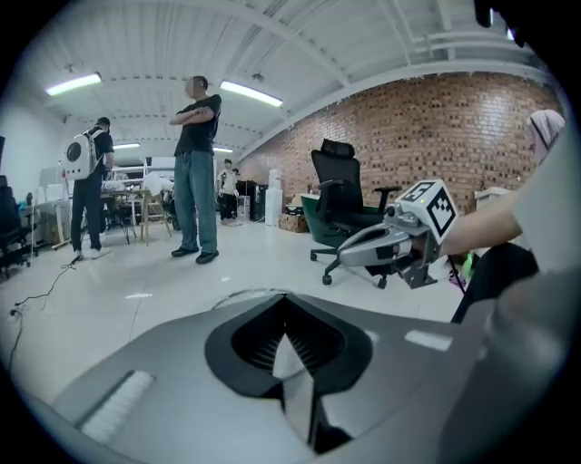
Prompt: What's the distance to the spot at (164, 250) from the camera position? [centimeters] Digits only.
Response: 123.2

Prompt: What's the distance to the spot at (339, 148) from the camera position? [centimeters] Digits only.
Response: 116.6

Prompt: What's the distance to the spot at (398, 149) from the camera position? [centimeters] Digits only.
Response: 136.5

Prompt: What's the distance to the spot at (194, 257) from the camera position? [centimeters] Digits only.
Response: 113.9

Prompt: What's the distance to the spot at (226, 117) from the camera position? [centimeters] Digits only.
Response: 293.5

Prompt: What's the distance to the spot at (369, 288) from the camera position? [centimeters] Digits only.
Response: 75.9

